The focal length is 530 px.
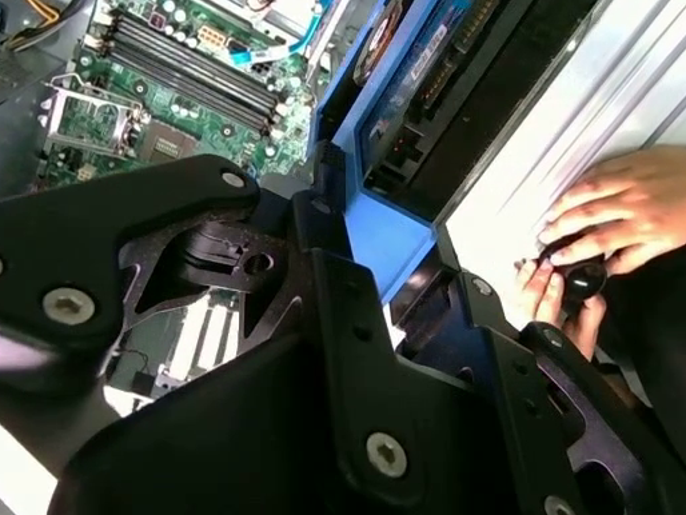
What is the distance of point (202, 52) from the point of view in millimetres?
392

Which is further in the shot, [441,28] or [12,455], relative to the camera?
[441,28]

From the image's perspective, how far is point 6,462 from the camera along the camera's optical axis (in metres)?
0.07

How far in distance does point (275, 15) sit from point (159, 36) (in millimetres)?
88

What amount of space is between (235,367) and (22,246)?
33 mm

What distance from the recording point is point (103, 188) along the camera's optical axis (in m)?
0.09

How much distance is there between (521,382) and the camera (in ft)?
0.31

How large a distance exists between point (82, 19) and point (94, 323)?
0.41 metres

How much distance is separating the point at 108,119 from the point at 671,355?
624 millimetres

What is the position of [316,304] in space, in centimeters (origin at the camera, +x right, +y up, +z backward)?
(-0.4, -0.8, -8.6)

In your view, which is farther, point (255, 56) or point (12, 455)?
point (255, 56)

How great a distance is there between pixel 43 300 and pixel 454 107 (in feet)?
0.33

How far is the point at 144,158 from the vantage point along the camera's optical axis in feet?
1.46

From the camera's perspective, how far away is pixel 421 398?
8.6 cm

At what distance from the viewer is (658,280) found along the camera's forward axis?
0.60 m

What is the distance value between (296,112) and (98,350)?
381mm

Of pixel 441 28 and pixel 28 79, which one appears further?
pixel 28 79

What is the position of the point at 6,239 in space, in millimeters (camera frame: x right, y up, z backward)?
(-45, 2, -70)

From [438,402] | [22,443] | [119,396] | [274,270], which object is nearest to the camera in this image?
[22,443]

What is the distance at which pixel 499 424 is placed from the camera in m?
0.08

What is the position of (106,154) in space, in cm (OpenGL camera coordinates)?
(-19.9, 8.7, -43.8)

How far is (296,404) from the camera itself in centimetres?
7.5

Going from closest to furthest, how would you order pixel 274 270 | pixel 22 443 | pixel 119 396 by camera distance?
pixel 22 443
pixel 274 270
pixel 119 396
